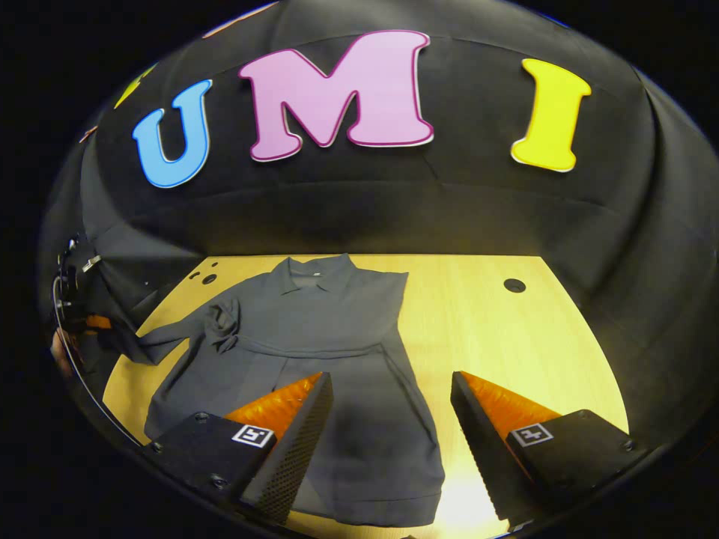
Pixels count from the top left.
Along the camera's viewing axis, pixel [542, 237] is 48.0 centimeters out.
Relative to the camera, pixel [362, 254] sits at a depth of 64.9 centimeters.
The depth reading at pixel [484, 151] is 35.7 centimeters.
